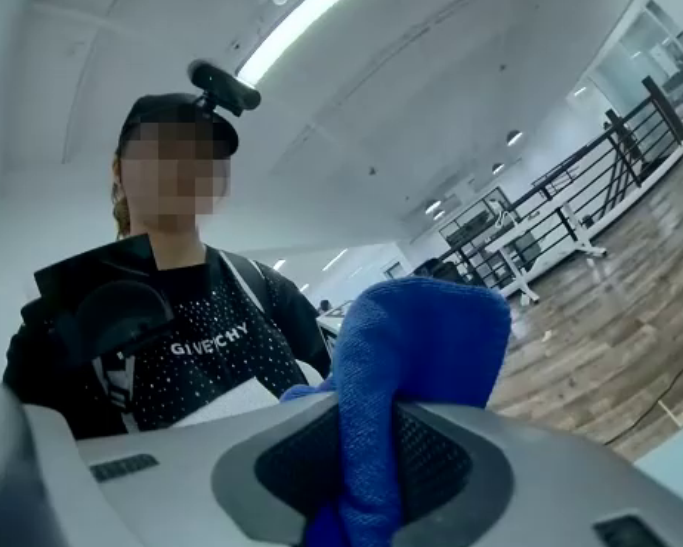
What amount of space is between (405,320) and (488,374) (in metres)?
0.051

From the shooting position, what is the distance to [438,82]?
2.816 metres

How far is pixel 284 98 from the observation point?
2.300 metres

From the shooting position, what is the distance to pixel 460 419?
0.068 meters

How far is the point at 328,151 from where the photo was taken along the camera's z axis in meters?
3.332

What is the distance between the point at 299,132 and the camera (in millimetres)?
2816

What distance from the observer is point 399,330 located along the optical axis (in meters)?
0.097

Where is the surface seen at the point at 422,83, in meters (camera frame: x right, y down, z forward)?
(1.168, -2.994, 2.782)

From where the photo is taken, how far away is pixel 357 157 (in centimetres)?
367.8

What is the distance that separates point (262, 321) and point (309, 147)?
3366mm

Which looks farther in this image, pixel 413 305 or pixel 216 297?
pixel 216 297

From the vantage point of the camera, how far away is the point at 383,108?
301.3cm

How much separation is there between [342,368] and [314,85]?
323.1 centimetres

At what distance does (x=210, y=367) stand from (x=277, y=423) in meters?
0.276

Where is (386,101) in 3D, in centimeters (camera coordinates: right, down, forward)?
(61.8, -261.9, 290.1)

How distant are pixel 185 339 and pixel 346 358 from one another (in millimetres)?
300

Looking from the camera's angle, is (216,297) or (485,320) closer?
(485,320)

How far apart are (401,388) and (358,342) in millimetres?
30

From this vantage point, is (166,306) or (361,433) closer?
(361,433)

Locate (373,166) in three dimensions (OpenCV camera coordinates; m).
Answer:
(0.571, -2.039, 4.016)

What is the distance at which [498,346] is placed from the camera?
89 millimetres
